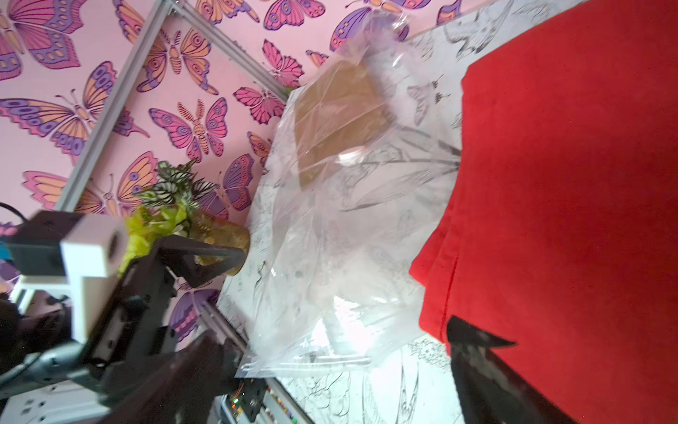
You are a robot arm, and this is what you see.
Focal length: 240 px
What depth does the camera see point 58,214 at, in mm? approx. 155 millimetres
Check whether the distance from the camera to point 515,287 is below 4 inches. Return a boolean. false
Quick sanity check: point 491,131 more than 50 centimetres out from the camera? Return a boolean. false
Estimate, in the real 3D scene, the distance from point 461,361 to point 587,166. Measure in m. approx. 0.157 metres
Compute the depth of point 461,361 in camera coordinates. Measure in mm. approx. 87 millimetres
